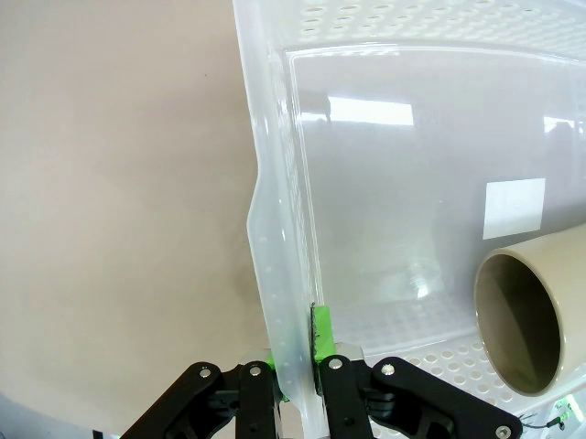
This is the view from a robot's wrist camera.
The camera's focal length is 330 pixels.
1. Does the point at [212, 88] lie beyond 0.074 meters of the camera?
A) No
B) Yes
B)
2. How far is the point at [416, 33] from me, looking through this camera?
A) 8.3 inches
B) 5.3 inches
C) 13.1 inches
B)
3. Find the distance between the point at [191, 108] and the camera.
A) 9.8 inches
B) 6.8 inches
B)
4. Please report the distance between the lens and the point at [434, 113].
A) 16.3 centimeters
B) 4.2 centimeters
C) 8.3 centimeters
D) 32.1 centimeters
A)
